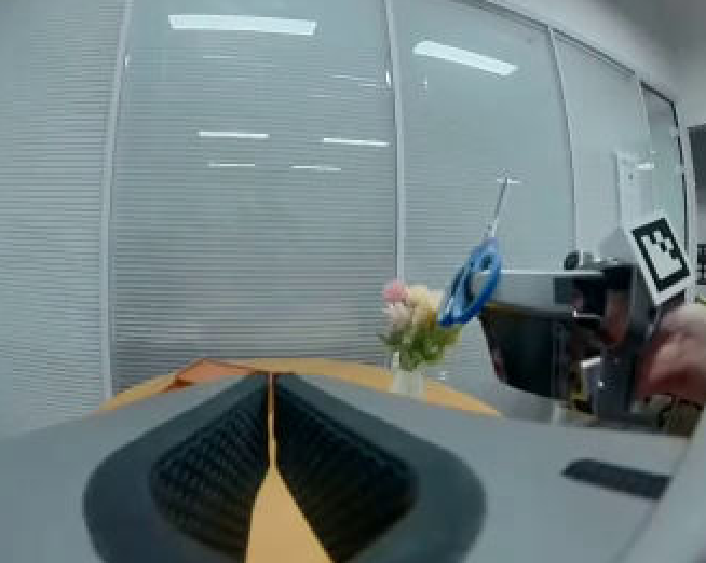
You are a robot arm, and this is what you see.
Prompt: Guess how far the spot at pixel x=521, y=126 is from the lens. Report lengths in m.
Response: About 1.438m.

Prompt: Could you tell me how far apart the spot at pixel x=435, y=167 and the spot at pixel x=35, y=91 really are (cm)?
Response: Somewhere around 159.3cm.

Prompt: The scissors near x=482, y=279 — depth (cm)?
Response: That's 25.7cm.

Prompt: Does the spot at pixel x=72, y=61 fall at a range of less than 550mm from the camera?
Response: no

